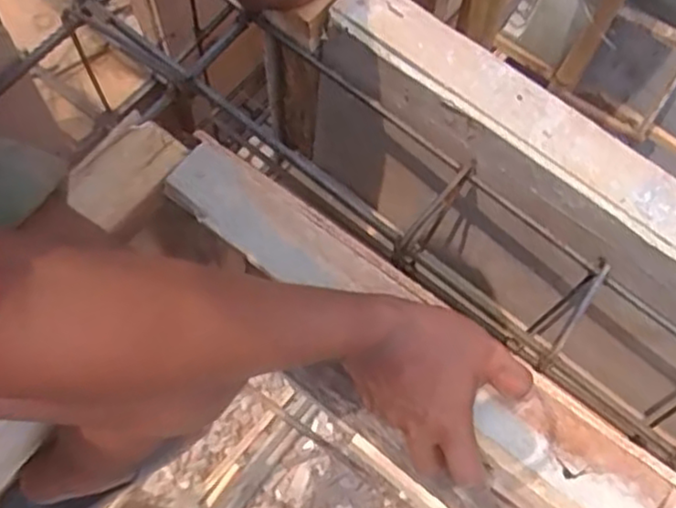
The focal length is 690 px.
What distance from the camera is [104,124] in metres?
0.794

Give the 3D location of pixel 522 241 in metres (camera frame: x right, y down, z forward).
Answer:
(0.187, -0.012, 0.694)

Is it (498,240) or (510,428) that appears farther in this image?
(498,240)

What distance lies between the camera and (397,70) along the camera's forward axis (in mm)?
600

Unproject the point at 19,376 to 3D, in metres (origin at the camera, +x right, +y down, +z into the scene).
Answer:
(-0.132, 0.051, 0.285)

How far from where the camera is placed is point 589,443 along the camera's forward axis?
50.0 centimetres

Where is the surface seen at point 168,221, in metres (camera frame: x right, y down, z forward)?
(-0.141, -0.027, 0.574)

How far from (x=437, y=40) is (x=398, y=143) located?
0.421 ft

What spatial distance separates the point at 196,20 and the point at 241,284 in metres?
0.546

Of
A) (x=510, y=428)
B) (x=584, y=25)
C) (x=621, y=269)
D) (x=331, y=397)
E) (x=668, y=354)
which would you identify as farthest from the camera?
(x=584, y=25)

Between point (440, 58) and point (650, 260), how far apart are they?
9.77 inches

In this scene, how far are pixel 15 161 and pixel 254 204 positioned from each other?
17.3 cm

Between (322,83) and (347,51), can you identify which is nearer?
(347,51)

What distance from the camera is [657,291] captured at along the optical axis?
61.2 centimetres

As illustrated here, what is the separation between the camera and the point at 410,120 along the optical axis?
0.646m

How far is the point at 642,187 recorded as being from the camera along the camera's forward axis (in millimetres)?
573

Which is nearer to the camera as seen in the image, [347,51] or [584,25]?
[347,51]

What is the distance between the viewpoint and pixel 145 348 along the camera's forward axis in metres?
0.324

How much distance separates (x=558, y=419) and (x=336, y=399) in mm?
319

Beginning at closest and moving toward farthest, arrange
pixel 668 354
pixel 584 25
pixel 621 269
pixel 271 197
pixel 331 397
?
pixel 271 197 → pixel 621 269 → pixel 668 354 → pixel 331 397 → pixel 584 25

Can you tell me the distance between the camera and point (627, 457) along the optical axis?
19.71 inches

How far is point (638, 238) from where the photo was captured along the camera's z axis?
22.35 inches

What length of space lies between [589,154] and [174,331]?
15.53 inches
